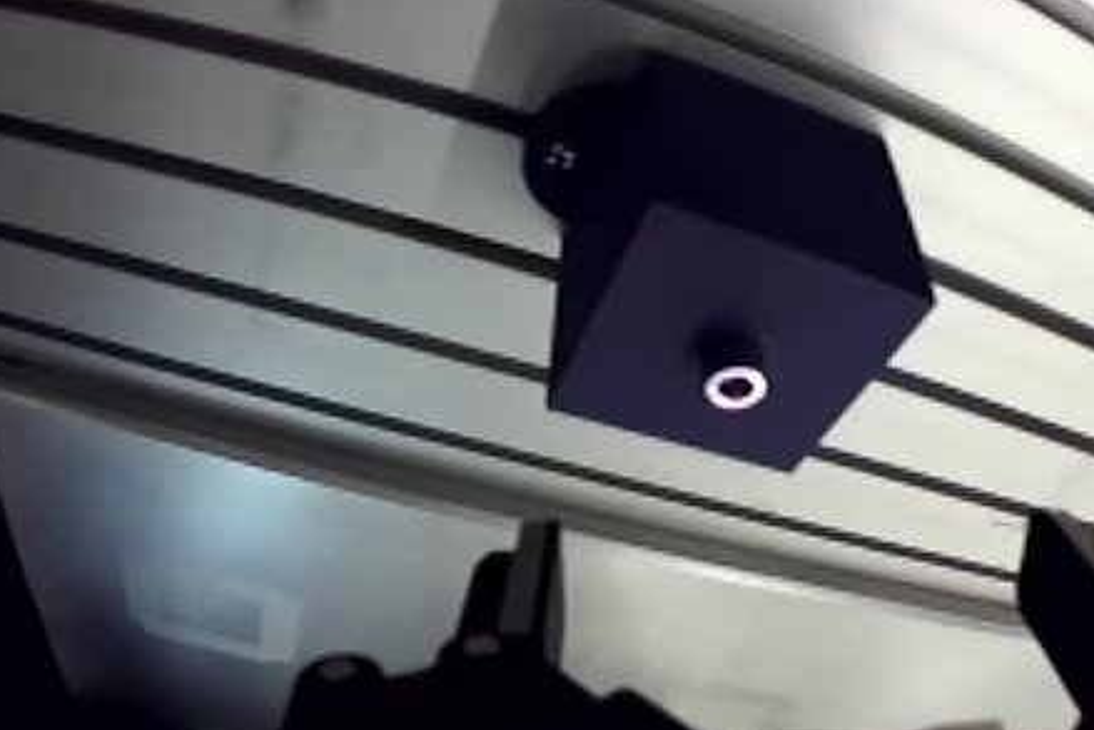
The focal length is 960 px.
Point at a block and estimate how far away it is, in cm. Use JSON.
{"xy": [726, 260], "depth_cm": 21.3}
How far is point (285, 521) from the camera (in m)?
0.41
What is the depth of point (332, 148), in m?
0.27
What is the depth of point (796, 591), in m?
0.44
